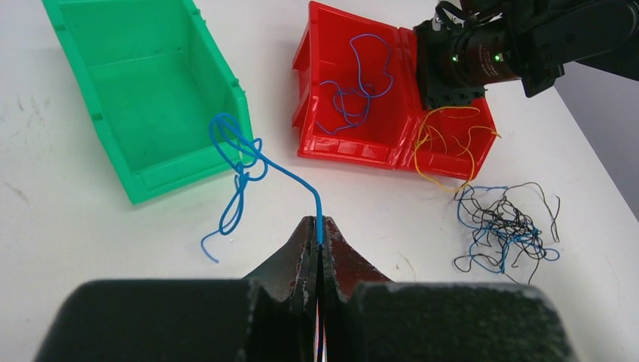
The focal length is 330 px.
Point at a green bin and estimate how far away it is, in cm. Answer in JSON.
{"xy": [188, 172], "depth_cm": 30.0}
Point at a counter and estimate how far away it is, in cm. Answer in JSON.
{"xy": [377, 219], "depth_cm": 38.8}
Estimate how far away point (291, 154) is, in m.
0.385
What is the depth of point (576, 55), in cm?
22.4
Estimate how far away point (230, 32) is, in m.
0.426
